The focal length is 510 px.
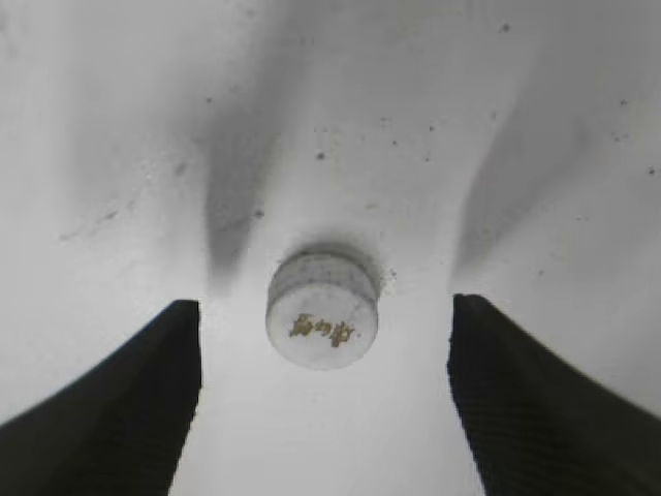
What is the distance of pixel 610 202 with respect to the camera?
0.12m

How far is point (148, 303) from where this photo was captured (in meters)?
0.14

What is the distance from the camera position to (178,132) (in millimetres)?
113

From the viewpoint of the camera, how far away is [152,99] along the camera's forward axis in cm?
10.9

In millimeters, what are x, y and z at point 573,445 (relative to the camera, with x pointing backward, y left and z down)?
(-65, -31, 28)

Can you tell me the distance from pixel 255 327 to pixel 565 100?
94mm

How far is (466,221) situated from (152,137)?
0.07m

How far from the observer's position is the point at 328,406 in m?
0.15

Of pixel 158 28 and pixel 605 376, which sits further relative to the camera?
pixel 605 376

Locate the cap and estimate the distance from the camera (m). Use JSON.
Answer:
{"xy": [321, 311], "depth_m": 0.120}

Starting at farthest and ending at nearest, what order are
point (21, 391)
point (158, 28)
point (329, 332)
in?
point (21, 391) → point (329, 332) → point (158, 28)

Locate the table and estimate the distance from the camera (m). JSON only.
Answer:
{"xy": [435, 125], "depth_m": 0.109}

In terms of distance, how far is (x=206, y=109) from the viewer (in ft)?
0.36

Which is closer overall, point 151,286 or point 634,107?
point 634,107

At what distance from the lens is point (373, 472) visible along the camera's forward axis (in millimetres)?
167

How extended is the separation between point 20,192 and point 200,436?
0.297ft

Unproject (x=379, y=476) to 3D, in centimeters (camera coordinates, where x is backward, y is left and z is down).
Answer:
(-16.8, -1.5, 8.1)

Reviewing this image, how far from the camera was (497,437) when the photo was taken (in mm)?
93

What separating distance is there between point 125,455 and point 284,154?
66mm
